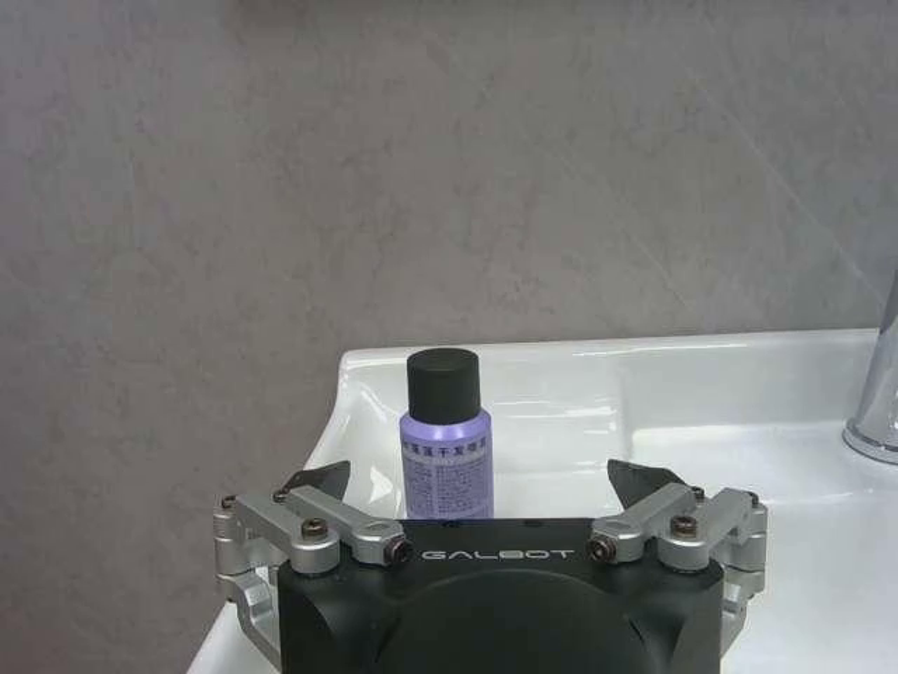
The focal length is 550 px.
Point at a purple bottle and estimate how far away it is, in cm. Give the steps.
Pixel: (444, 428)
Endpoints: (400, 436), (490, 432)
Size in the image = √((490 - 400)² + (436 - 432)²) = 90 px
Actual size ≈ 4.0 cm
Depth = focal length × actual size / size in the image = 550 × 4.0 / 90 = 24.4 cm
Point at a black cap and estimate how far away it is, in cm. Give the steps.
Pixel: (444, 375)
Endpoints: (409, 386), (479, 386)
Size in the image = 479 - 409 = 70 px
Actual size ≈ 3.1 cm
Depth = focal length × actual size / size in the image = 550 × 3.1 / 70 = 24.4 cm
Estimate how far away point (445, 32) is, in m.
0.364
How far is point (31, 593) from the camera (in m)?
0.523
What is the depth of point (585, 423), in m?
0.390
